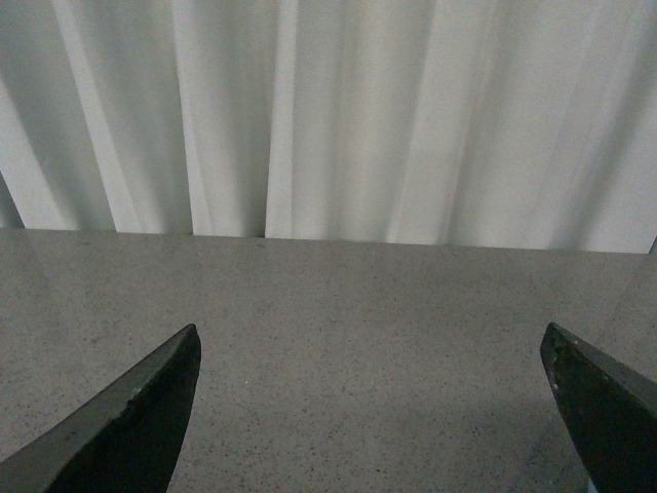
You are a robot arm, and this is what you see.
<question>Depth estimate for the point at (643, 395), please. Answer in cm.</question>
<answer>The camera is 7.3 cm from the point at (643, 395).</answer>
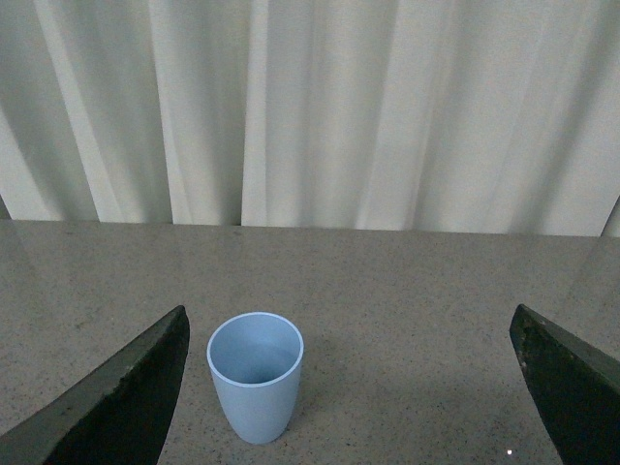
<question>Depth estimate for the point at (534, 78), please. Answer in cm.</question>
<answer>The camera is 54.4 cm from the point at (534, 78).</answer>
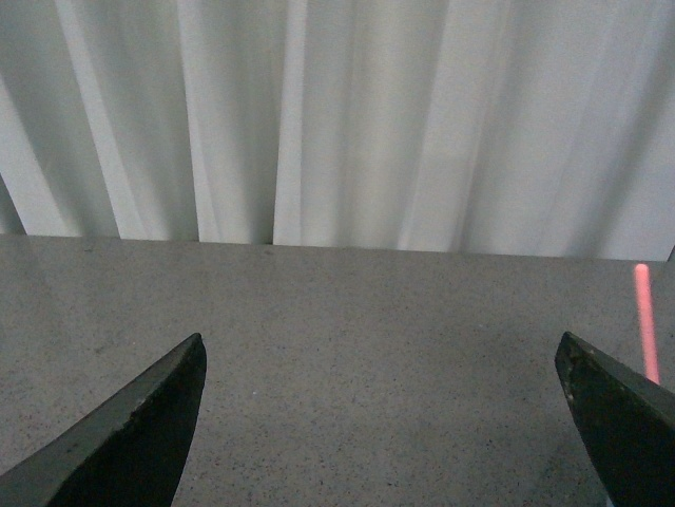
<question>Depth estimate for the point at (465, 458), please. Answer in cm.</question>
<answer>The camera is 37.4 cm from the point at (465, 458).</answer>
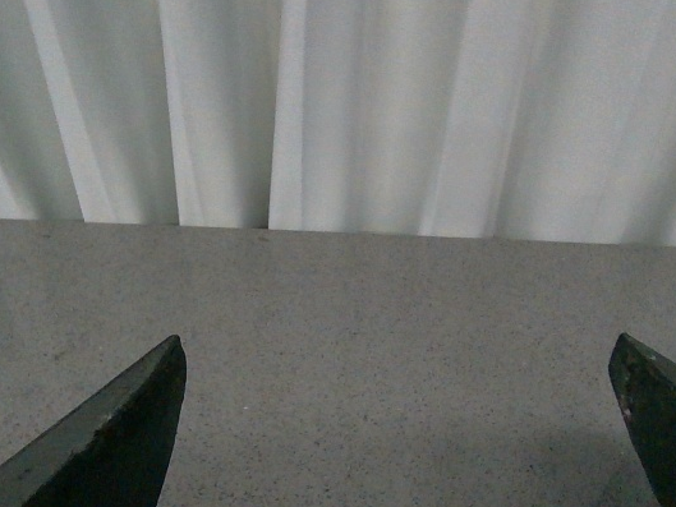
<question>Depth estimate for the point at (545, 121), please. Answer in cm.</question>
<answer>The camera is 60.5 cm from the point at (545, 121).</answer>
